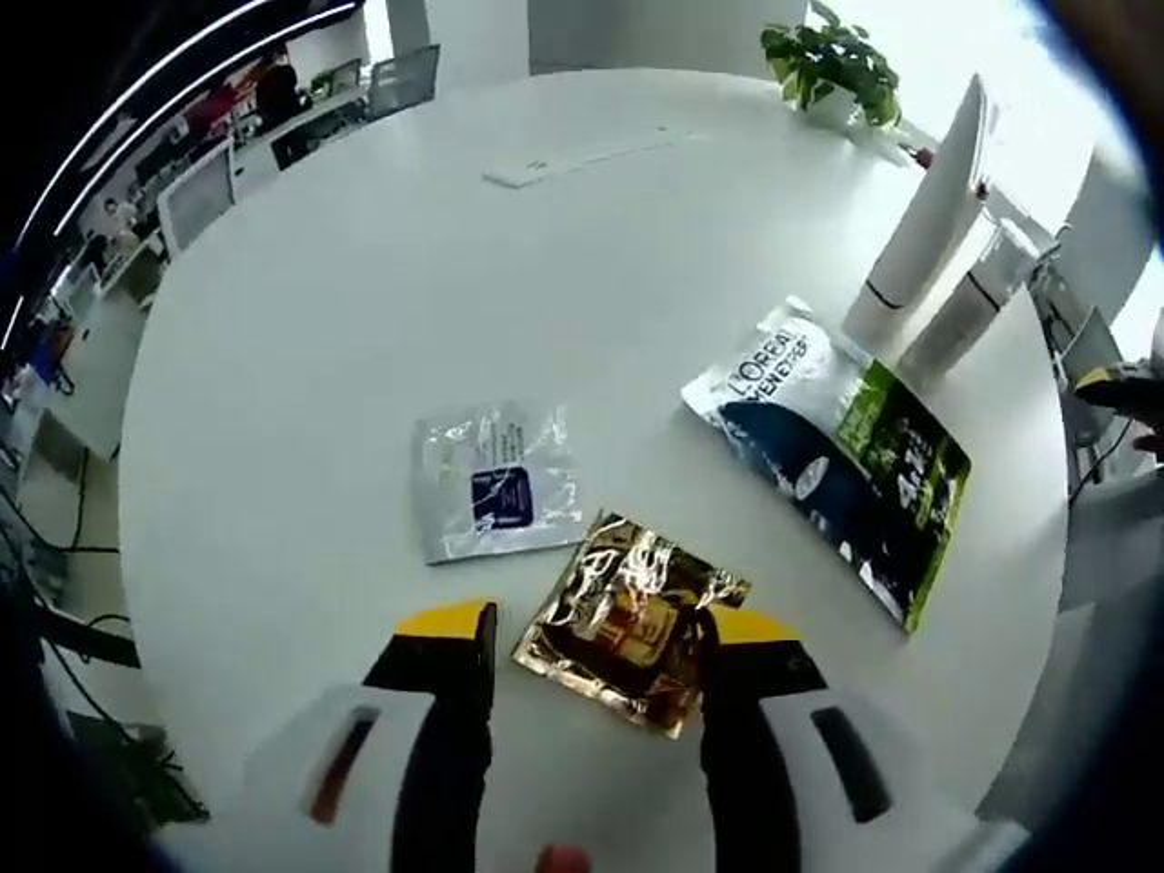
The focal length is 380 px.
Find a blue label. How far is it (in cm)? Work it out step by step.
Position in the image: (495, 484)
Opposite edges: (502, 468), (502, 528)
Apparent span = 528 - 468 = 60 px
Actual span ≈ 2.3 cm
Distance = focal length * actual span / apparent span = 380 * 2.3 / 60 = 14.6 cm
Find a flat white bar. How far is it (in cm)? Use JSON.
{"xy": [546, 164], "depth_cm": 27.9}
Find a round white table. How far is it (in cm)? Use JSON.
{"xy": [364, 291], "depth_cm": 19.9}
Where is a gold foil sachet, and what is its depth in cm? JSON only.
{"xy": [628, 619], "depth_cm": 12.0}
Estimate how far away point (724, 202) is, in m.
0.250
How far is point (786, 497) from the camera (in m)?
0.139
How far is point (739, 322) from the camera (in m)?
0.185
